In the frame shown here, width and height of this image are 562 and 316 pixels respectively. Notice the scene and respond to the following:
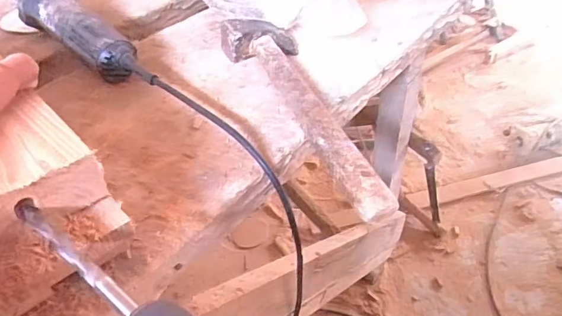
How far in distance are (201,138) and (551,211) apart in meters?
1.141

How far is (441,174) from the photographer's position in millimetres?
1380

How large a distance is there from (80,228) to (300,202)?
0.796m

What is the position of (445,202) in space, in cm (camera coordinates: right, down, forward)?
(47.3, 12.9, 130.7)

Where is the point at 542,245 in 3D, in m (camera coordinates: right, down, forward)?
(0.665, 0.223, 1.159)

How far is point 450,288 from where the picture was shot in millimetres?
1098

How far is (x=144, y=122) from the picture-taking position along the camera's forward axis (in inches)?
19.07

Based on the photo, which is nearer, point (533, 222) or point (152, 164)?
point (152, 164)

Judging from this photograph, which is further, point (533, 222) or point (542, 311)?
point (533, 222)

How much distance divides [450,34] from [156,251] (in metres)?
1.903

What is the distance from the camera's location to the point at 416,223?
1.246 m

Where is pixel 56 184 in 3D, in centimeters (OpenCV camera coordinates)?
(-14.1, 1.7, 28.4)

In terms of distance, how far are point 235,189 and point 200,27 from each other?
0.332m

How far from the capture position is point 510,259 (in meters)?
1.146

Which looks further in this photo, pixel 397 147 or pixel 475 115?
pixel 475 115

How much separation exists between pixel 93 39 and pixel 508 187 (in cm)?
120.3

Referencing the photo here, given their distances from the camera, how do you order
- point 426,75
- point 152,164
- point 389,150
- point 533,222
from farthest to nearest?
point 426,75, point 533,222, point 389,150, point 152,164

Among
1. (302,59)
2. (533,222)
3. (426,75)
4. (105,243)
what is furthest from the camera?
(426,75)

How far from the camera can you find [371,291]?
110.1 centimetres

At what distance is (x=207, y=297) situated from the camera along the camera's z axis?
1.369ft

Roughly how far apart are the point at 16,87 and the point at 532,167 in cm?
141.1

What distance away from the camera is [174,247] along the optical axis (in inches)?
14.39

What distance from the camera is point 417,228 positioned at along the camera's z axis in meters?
1.242
